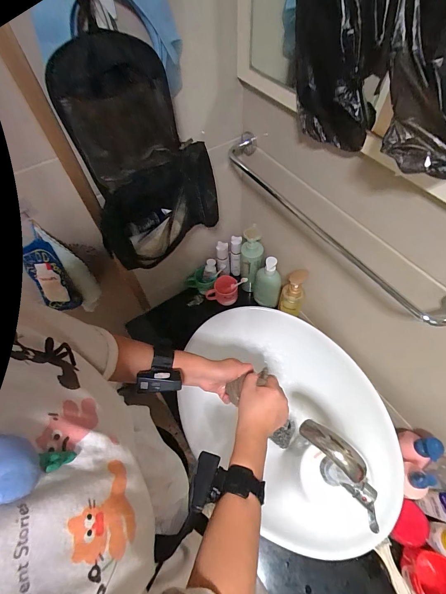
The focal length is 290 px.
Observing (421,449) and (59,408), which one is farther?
(421,449)

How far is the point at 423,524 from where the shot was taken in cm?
59.1

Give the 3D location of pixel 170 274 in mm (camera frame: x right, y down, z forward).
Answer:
(-170, -73, 942)

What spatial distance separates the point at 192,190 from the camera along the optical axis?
62.3 centimetres

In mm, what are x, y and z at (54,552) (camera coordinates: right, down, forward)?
(-108, 164, 187)

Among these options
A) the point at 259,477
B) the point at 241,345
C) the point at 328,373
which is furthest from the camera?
the point at 241,345

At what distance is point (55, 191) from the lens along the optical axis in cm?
73.9

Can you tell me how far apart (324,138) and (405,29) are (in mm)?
174

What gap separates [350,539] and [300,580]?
170mm

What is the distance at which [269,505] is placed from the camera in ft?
1.942

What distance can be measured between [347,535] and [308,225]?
586 mm

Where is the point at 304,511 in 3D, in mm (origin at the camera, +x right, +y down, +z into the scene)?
(160, 422, 572)

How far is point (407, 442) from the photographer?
2.161ft

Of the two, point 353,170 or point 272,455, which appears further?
point 272,455

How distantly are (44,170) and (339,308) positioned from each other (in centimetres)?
81.4

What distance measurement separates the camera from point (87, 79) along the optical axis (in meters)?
0.449

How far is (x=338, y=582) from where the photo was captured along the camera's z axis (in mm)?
598

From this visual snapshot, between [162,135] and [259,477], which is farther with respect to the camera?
[162,135]

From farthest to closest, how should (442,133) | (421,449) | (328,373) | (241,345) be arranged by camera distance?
1. (241,345)
2. (328,373)
3. (421,449)
4. (442,133)

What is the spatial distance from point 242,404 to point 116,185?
0.471 metres

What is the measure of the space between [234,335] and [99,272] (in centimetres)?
46.0

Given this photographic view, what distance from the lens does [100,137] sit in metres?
0.501

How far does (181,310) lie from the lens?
972mm
